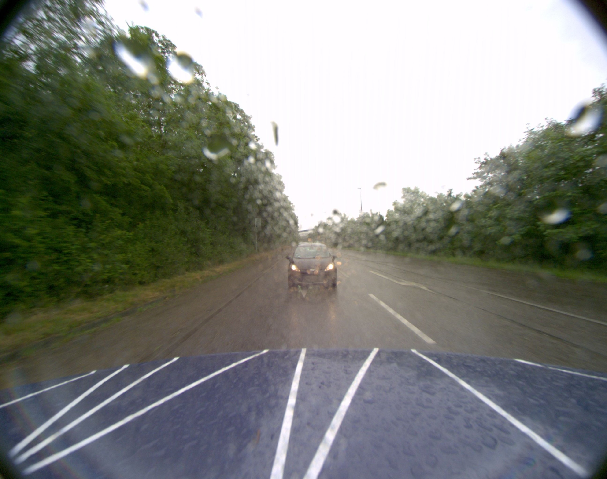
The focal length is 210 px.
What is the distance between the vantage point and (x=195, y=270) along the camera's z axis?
10.3 meters

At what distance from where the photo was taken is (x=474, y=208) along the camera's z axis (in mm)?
16477

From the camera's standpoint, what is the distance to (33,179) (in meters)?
4.57

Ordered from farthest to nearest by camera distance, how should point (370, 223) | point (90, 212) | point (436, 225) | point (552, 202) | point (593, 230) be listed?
point (370, 223), point (436, 225), point (552, 202), point (593, 230), point (90, 212)

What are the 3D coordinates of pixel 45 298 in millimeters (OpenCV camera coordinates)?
(-5421, 1188, 4451)

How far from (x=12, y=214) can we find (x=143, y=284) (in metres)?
3.44

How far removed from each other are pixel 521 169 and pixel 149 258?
17.9 meters

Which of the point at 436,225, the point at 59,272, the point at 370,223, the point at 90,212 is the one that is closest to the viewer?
the point at 59,272

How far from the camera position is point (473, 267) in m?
11.4

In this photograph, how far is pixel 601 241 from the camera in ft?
27.5

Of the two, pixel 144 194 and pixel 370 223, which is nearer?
pixel 144 194

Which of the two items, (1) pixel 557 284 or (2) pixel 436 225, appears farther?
(2) pixel 436 225

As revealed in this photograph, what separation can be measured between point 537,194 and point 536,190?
0.73 m

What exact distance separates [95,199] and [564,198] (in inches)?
671

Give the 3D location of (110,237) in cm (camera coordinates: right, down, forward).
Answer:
(-609, -15, 668)

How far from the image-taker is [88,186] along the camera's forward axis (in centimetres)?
699

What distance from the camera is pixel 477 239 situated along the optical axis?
1467 cm

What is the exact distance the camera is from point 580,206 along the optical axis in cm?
963

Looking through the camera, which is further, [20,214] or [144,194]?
[144,194]

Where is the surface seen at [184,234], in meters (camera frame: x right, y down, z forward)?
(-5.44, -0.32, 9.67)

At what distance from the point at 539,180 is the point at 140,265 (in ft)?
50.5

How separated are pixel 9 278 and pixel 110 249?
241cm

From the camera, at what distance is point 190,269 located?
10116 millimetres
